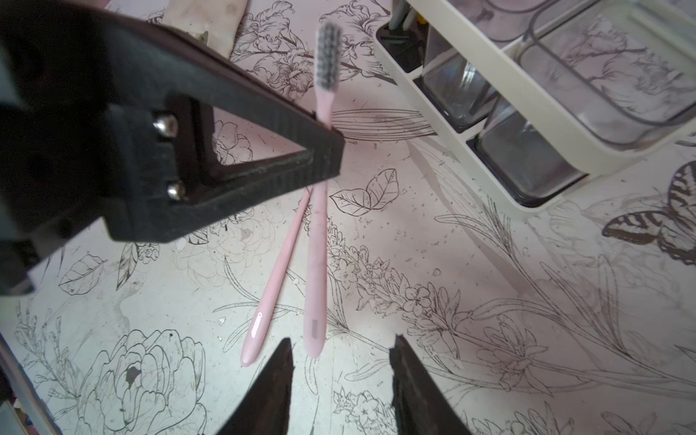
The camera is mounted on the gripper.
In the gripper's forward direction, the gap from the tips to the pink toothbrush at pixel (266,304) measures 4 in.
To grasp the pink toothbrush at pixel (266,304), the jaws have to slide left.
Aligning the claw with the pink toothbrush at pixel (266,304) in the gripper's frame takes 3 in to the left and 3 in down.
